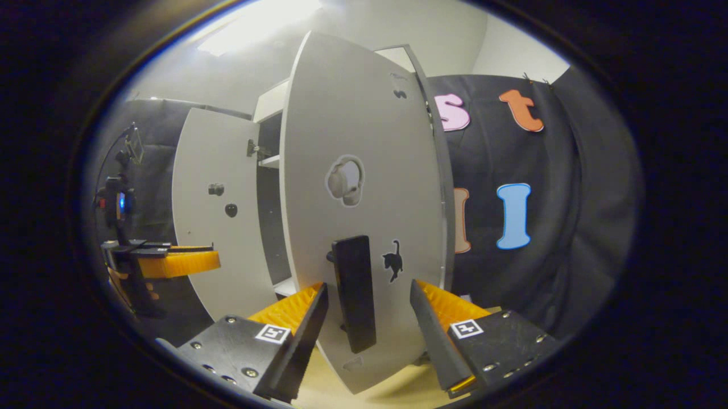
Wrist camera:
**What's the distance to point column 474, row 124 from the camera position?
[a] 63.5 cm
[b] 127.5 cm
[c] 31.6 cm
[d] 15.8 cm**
a

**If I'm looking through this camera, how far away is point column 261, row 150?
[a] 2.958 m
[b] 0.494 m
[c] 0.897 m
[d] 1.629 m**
b

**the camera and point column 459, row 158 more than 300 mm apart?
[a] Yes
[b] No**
a

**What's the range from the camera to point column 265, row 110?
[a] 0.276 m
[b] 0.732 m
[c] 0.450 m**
c

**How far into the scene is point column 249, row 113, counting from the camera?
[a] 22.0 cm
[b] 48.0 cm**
b

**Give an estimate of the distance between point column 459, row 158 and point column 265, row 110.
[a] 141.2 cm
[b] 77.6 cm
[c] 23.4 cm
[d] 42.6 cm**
b

